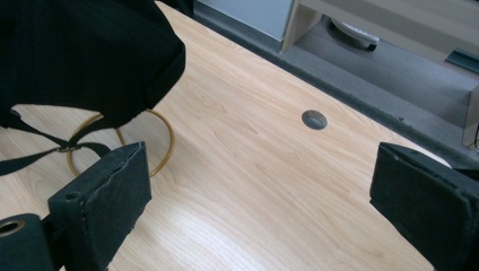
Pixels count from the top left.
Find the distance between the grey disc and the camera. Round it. ~48 cm
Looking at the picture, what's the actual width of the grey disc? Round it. ~5 cm
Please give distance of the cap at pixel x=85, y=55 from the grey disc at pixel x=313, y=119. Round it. ~39 cm
